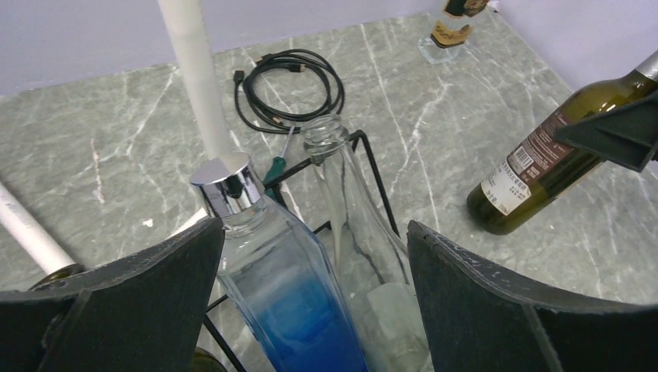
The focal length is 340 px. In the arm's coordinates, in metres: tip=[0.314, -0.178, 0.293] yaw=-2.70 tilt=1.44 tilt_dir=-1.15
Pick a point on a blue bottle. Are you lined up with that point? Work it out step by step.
Blue bottle: at (275, 274)
Going straight down, the gripper lands at: (303, 268)
Gap right in the picture ≈ -0.016 m
Gap up in the picture ≈ -0.007 m
Picture right, in the arm's axes = (cos(yaw), sin(yaw)) = (cos(-2.70), sin(-2.70)) = (-0.904, -0.427)
Picture up, in the arm's axes = (-sin(yaw), cos(yaw)) = (0.427, -0.904)
Move = gap right × picture right + gap up × picture up = -0.016 × (-0.904, -0.427) + (-0.007) × (0.427, -0.904) = (0.011, 0.013) m
Target = tip + move = (0.314, -0.178) + (0.011, 0.013) = (0.325, -0.165) m
Length of the move = √(0.011² + 0.013²) = 0.017 m
Lined up (within 0.02 m)? 0.017 < 0.02, so yes
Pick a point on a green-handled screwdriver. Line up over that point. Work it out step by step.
Green-handled screwdriver: at (277, 160)
Going straight down, the gripper lands at: (303, 268)
Gap right in the picture ≈ -0.031 m
Gap up in the picture ≈ 0.211 m
Picture right, in the arm's axes = (cos(yaw), sin(yaw)) = (cos(-2.70), sin(-2.70)) = (-0.904, -0.427)
Picture up, in the arm's axes = (-sin(yaw), cos(yaw)) = (0.427, -0.904)
Move = gap right × picture right + gap up × picture up = -0.031 × (-0.904, -0.427) + 0.211 × (0.427, -0.904) = (0.118, -0.178) m
Target = tip + move = (0.314, -0.178) + (0.118, -0.178) = (0.432, -0.356) m
Length of the move = √(0.118² + (-0.178)²) = 0.214 m
Already lined up (within 0.02 m)? 0.214 ≥ 0.02, so no
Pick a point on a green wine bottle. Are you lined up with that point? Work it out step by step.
Green wine bottle: at (545, 166)
Going straight down, the gripper lands at: (303, 268)
Gap right in the picture ≈ 0.266 m
Gap up in the picture ≈ 0.151 m
Picture right, in the arm's axes = (cos(yaw), sin(yaw)) = (cos(-2.70), sin(-2.70)) = (-0.904, -0.427)
Picture up, in the arm's axes = (-sin(yaw), cos(yaw)) = (0.427, -0.904)
Move = gap right × picture right + gap up × picture up = 0.266 × (-0.904, -0.427) + 0.151 × (0.427, -0.904) = (-0.176, -0.250) m
Target = tip + move = (0.314, -0.178) + (-0.176, -0.250) = (0.138, -0.428) m
Length of the move = √((-0.176)² + (-0.250)²) = 0.306 m
Lined up (within 0.02 m)? 0.306 ≥ 0.02, so no
